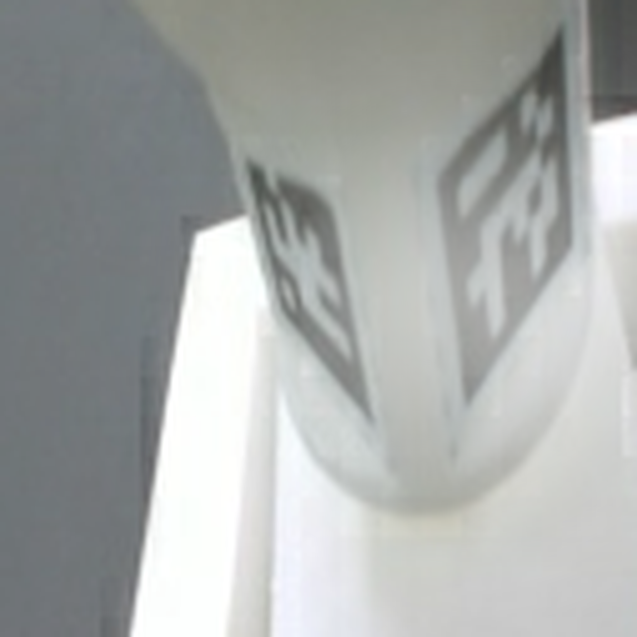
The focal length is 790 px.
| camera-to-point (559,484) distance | 11 centimetres |
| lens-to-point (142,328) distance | 24 centimetres |
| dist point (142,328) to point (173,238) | 2 centimetres |
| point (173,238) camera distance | 26 centimetres |
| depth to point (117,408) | 23 centimetres |
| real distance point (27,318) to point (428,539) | 18 centimetres |
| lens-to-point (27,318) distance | 26 centimetres |
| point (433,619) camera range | 11 centimetres |
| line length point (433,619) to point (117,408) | 14 centimetres |
